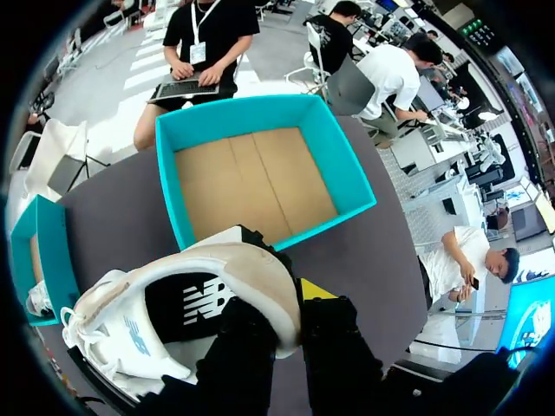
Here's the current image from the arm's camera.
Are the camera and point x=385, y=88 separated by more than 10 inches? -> yes
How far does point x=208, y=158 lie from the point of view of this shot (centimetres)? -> Its depth is about 38.8 centimetres.
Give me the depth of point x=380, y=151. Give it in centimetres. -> I'd estimate 188.1 centimetres.
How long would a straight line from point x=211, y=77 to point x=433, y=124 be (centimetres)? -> Somewhere around 187.5 centimetres.
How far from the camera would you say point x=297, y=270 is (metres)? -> Looks like 0.412 metres.
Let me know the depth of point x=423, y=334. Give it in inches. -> Roughly 48.4 inches from the viewpoint.
